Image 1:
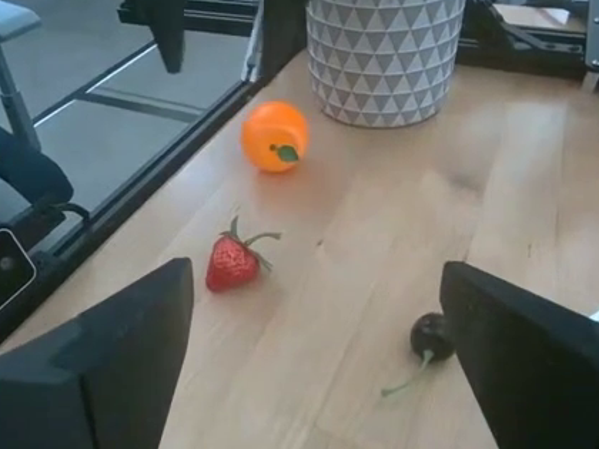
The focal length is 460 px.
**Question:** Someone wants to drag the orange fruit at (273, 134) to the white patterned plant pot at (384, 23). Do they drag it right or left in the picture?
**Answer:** right

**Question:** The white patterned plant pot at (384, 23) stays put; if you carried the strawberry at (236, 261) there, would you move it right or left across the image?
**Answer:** right

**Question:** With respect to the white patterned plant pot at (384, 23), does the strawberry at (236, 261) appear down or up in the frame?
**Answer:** down

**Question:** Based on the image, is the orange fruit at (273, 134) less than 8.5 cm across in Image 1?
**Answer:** Yes.

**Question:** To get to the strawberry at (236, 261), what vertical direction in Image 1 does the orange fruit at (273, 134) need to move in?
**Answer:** down

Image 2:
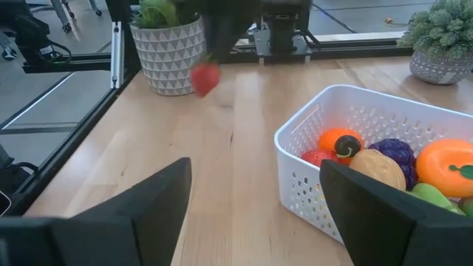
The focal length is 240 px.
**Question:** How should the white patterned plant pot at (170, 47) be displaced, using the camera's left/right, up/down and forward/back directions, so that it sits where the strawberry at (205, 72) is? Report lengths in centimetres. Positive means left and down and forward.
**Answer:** (-7.9, 7.8, -14.0)

